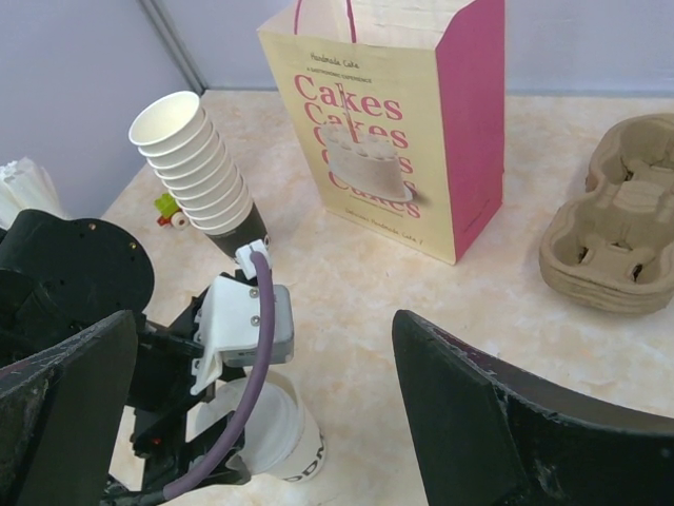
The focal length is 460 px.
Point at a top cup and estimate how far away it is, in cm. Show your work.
Position in the image: (169, 121)
Edges: (134, 143), (199, 104)
Size in pixels = √((199 − 134)² + (143 − 104)²) = 76 px
Physical size ≈ 8.4 cm
Distance = focal length × physical size ÷ size in pixels = 460 × 8.4 ÷ 76 = 50.8 cm
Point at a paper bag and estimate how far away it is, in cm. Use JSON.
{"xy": [389, 65], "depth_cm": 37.7}
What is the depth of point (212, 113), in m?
0.95
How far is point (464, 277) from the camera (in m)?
0.52
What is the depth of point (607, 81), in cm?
60.8
